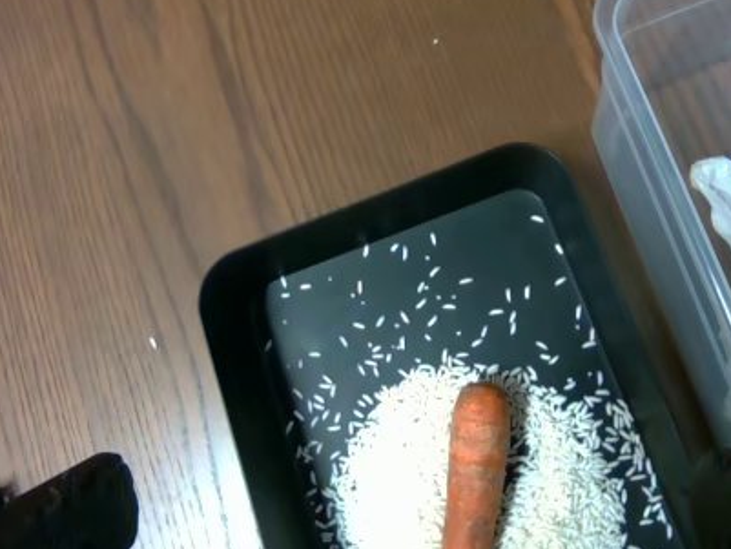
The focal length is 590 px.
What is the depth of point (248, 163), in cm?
34.0
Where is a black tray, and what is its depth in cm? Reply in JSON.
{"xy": [276, 321], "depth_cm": 31.9}
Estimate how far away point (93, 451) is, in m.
0.329
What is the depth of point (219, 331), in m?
0.290
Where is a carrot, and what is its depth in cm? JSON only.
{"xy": [482, 427], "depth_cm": 26.6}
